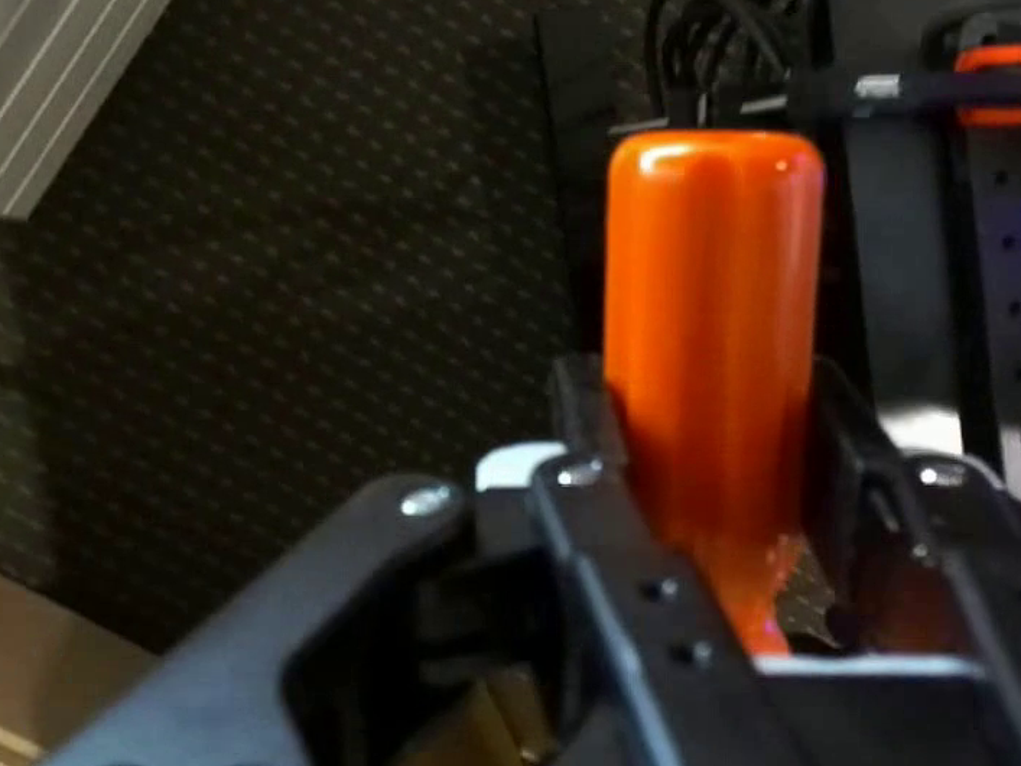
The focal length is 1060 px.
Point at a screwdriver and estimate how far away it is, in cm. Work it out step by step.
Location: (714, 289)
Endpoints: (606, 384), (808, 396)
Span in the image = sqrt((808 - 606)^2 + (396 - 384)^2) = 202 px
Physical span ≈ 2.8 cm
Distance = focal length * physical span / span in the image = 1060 * 2.8 / 202 = 14.7 cm
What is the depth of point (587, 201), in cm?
112.2
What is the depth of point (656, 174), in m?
0.14
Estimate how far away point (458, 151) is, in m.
1.10
